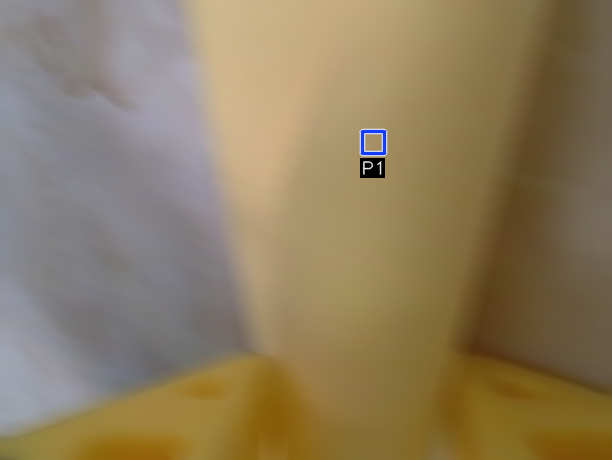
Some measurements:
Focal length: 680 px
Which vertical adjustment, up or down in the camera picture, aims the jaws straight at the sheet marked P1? up
